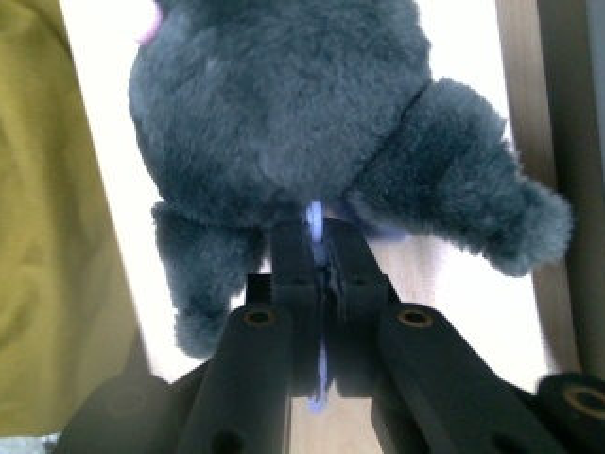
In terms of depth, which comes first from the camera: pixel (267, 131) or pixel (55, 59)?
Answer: Pixel (267, 131).
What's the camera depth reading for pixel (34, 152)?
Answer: 18.4 cm.
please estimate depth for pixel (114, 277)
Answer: 21.8 cm.
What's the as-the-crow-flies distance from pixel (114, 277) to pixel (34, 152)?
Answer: 7.5 cm.
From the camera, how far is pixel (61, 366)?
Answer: 22.7 cm.
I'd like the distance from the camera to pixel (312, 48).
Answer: 9.1 cm.
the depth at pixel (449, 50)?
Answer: 11.5 cm.
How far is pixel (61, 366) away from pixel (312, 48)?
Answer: 22.9 cm.
